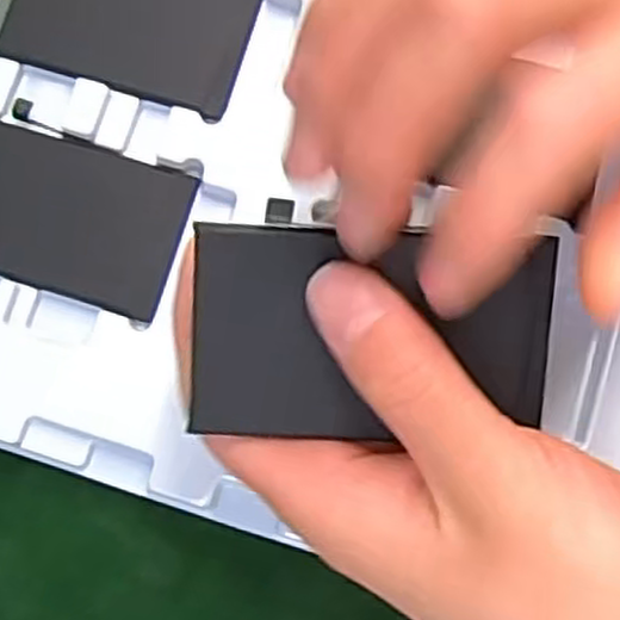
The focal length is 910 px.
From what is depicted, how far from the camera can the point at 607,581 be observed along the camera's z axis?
18.4 cm

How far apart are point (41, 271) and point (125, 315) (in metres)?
0.031

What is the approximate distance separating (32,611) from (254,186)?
150 millimetres

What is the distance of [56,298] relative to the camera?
11.33 inches

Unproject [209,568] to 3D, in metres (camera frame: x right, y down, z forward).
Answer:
(-0.031, 0.080, 0.285)

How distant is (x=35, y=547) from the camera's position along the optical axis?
29.1 centimetres

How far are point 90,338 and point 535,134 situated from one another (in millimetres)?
168

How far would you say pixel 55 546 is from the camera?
291mm

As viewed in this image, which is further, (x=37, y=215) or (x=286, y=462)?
(x=37, y=215)

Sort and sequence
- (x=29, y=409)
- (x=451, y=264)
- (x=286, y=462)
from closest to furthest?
(x=451, y=264), (x=286, y=462), (x=29, y=409)

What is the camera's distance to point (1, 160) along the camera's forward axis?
0.294 m

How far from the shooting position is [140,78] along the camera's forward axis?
29.9cm

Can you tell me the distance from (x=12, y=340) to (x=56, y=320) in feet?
0.049

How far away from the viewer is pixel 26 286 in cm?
28.8

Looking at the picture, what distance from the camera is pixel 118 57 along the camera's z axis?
0.299 meters

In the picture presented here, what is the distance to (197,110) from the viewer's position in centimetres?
29.6

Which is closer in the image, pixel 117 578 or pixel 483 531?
pixel 483 531

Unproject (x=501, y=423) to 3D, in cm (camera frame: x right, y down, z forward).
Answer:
(3.9, 2.3, 19.0)

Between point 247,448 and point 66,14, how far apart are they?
0.174 m

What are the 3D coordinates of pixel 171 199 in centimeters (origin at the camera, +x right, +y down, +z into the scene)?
(-4.5, -3.6, 29.2)

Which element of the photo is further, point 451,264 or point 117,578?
point 117,578

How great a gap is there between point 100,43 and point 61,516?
15.6cm

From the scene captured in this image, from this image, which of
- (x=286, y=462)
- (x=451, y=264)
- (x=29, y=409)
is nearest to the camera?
(x=451, y=264)
